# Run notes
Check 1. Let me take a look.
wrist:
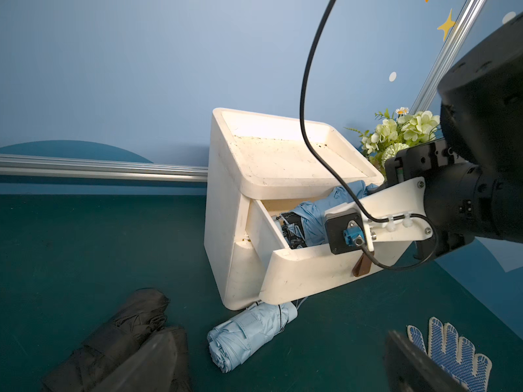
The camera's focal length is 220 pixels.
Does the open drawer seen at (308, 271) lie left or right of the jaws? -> right
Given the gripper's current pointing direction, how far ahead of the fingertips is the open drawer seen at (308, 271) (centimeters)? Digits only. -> 11.6
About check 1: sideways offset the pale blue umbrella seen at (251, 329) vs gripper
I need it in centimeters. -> 4.1 to the left
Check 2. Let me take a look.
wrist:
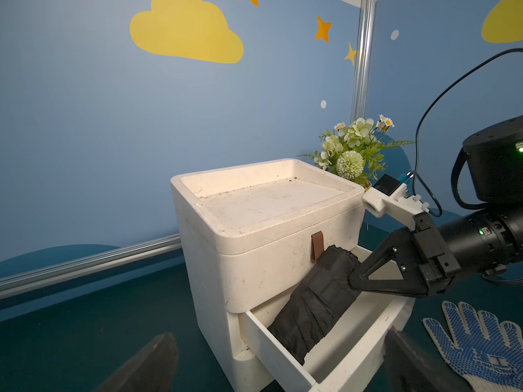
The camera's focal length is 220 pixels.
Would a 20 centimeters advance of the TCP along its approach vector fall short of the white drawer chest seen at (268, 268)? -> no
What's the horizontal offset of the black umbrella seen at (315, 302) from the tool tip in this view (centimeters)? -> 4.1 to the right
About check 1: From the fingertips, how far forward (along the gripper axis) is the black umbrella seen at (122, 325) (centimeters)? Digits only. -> 12.4
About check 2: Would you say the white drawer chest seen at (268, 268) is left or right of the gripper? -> left
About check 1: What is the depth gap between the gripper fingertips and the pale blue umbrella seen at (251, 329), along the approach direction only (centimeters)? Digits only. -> 14.8
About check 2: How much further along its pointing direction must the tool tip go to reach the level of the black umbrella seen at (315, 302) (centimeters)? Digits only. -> 12.1
